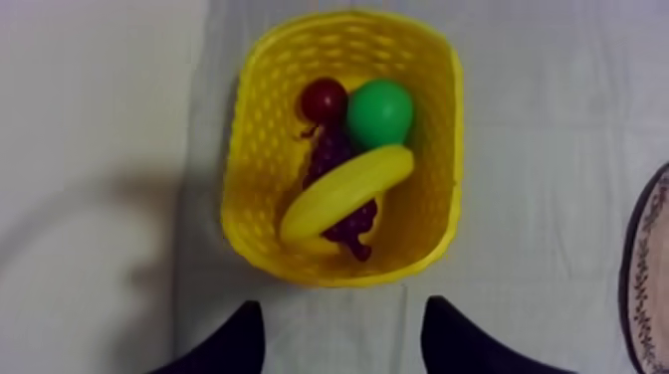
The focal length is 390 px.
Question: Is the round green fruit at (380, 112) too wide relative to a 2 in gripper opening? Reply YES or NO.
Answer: YES

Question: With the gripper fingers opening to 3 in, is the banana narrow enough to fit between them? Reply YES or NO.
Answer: YES

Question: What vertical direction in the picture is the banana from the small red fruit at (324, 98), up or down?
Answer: down

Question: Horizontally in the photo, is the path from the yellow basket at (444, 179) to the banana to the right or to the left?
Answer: left

